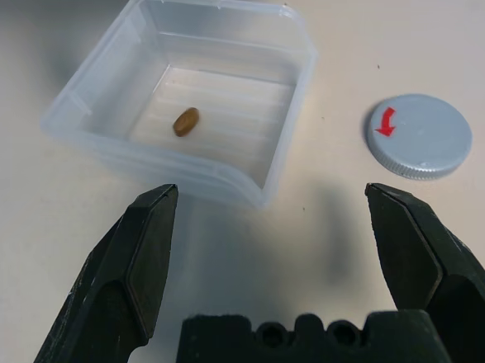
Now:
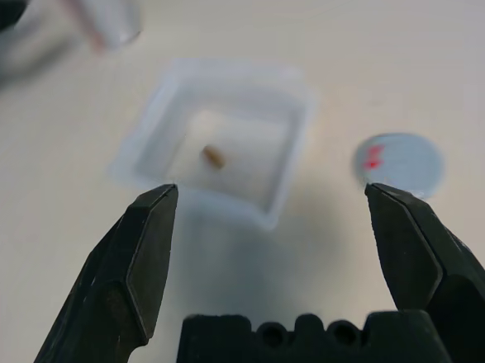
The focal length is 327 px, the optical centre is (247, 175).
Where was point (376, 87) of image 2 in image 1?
[386, 41]
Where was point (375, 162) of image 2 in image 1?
[390, 129]
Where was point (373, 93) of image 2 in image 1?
[383, 49]
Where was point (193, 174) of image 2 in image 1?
[166, 141]
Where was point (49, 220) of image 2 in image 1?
out of view
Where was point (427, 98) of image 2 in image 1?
[446, 56]
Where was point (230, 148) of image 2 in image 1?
[212, 110]
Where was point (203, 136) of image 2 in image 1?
[177, 95]
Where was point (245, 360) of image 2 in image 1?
on the gripper
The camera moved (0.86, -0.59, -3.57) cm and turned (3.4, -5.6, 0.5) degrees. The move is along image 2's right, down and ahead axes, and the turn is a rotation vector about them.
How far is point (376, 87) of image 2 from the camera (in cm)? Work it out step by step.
Same point in image 1: (386, 41)
Lens distortion: small
Corrected for the turn = (386, 41) rotated by (-3.4, 5.6, -0.5) degrees = (421, 56)
Parallax in x = 421 - 376 = 45 px
Pixels from centre = 421 - 247 = 174 px
Depth = (focal length * move right - pixels from centre * move ahead) / parallax = (327 * 0.86 - 174 * (-3.57)) / 45 = (281.22 - (-621.18)) / 45 = 902.4 / 45 = 20.1 cm
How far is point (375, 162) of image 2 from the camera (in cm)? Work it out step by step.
Same point in image 1: (390, 129)
Lens distortion: small
Corrected for the turn = (390, 129) rotated by (-3.4, 5.6, -0.5) degrees = (428, 145)
Parallax in x = 428 - 375 = 53 px
Pixels from centre = 428 - 247 = 181 px
Depth = (focal length * move right - pixels from centre * move ahead) / parallax = (327 * 0.86 - 181 * (-3.57)) / 53 = (281.22 - (-646.17)) / 53 = 927.39 / 53 = 17.5 cm
